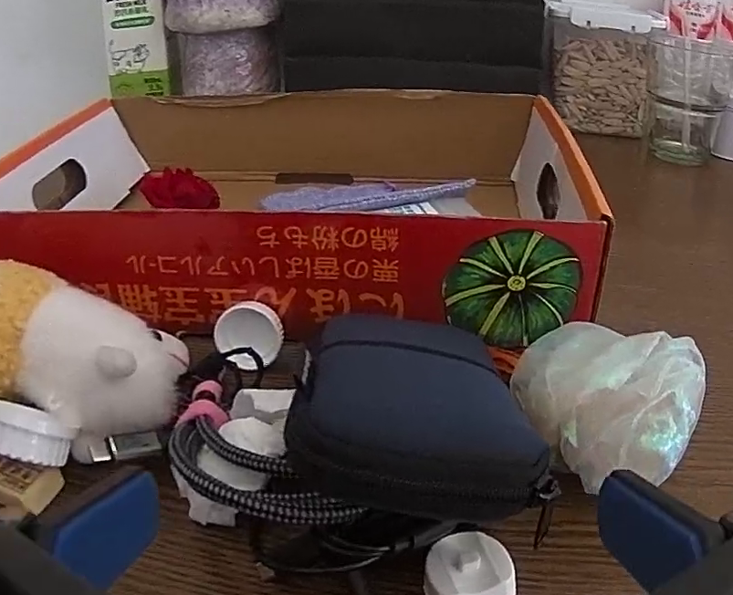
What's the distance to the point at [111, 365] from the camera position? (Unit: centimetres) A rough figure will do.
roughly 23 centimetres
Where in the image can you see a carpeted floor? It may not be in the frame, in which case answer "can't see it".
can't see it
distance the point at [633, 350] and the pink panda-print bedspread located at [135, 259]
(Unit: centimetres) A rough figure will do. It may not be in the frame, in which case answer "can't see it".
can't see it
The point at [141, 422] nearer to the lens than the point at [110, 155]?
yes
Point to any box. It may not be in the frame, in which case answer "can't see it".
[279, 266]
